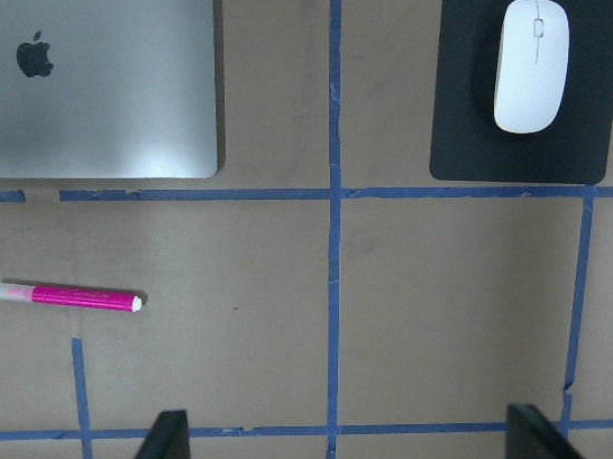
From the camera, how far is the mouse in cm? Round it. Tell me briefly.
45 centimetres or so.
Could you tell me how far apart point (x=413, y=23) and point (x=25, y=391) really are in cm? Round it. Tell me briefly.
51 centimetres
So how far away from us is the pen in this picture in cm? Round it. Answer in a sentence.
It's 48 centimetres away.
